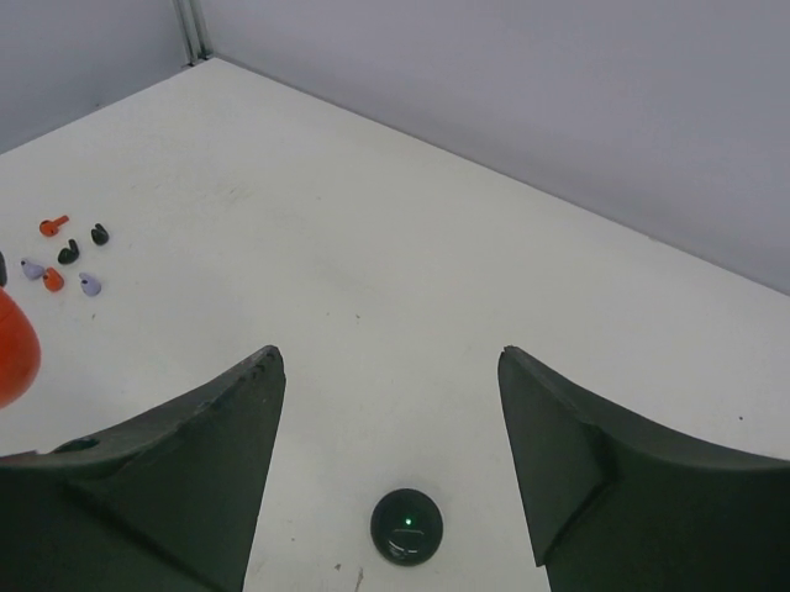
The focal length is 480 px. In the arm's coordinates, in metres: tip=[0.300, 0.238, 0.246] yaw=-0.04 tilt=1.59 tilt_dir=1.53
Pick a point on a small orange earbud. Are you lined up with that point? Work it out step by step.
Small orange earbud: at (53, 280)
Where the gripper would land if lowered straight down: (374, 540)
Gap right in the picture ≈ -0.302 m
Gap up in the picture ≈ 0.212 m
Picture right, in the arm's axes = (cos(yaw), sin(yaw)) = (cos(-0.04), sin(-0.04)) = (0.999, -0.040)
Picture up, in the arm's axes = (-sin(yaw), cos(yaw)) = (0.040, 0.999)
Move = gap right × picture right + gap up × picture up = -0.302 × (0.999, -0.040) + 0.212 × (0.040, 0.999) = (-0.293, 0.224) m
New position = tip + move = (0.300, 0.238) + (-0.293, 0.224) = (0.007, 0.462) m
Distance to move = √((-0.293)² + 0.224²) = 0.369 m
Lined up (within 0.02 m)? 0.369 ≥ 0.02, so no
